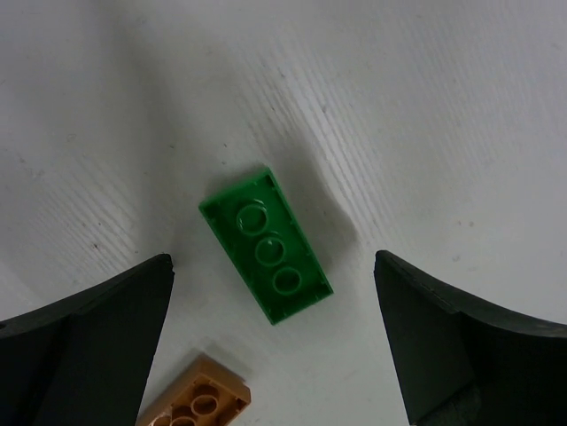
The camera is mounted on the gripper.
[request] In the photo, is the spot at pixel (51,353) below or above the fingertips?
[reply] Below
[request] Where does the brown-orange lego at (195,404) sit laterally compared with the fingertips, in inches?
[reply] Left by 1.5 in
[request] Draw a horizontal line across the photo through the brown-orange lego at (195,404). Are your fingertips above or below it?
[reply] Above
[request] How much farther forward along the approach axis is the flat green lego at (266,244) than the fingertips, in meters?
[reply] 0.005 m
